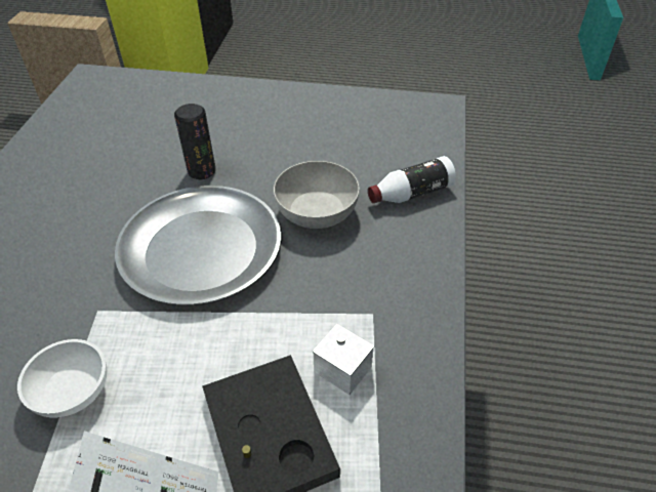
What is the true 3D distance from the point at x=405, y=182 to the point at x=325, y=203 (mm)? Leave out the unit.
143
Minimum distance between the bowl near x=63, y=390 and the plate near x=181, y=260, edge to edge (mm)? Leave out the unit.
105
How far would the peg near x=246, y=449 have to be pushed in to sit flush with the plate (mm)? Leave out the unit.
14
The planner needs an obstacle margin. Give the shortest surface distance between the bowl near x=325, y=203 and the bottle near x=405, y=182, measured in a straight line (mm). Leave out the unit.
22
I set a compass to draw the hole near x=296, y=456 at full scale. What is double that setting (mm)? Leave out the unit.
42
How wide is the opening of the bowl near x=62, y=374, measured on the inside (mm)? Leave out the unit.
101
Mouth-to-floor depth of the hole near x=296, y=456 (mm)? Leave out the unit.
13
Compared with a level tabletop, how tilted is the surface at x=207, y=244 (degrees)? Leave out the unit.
0
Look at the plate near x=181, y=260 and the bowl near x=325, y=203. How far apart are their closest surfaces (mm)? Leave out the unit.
12
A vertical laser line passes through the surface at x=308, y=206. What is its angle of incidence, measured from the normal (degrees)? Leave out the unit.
0
